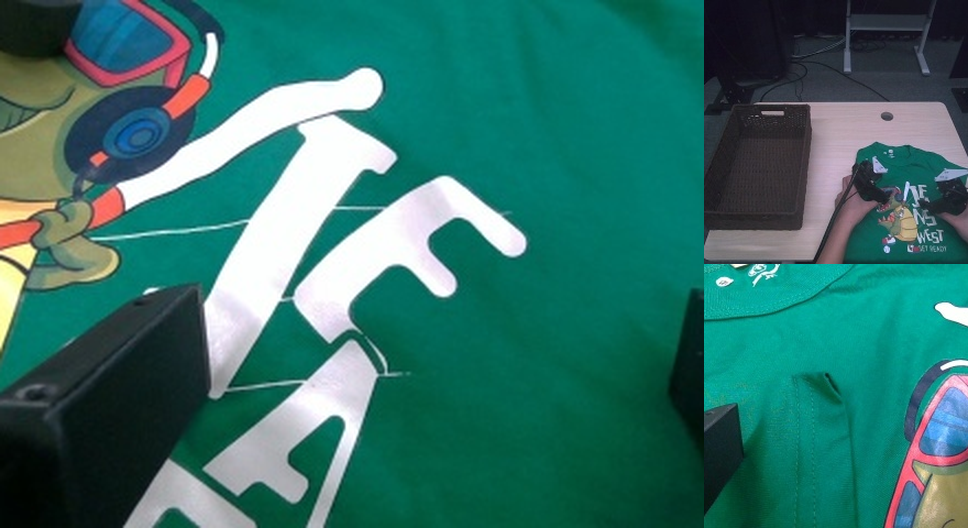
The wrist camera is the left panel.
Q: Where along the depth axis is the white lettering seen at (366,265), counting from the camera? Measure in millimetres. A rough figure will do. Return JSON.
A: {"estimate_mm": 90}
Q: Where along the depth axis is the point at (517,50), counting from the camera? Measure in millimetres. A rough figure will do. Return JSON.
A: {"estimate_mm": 105}
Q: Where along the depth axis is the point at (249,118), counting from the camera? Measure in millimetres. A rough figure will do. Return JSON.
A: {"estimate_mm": 104}
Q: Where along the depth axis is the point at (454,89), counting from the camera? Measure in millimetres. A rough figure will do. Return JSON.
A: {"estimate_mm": 102}
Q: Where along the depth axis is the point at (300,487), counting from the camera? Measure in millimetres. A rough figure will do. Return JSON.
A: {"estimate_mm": 77}
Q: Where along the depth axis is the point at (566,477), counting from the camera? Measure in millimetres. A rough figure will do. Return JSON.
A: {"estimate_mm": 74}
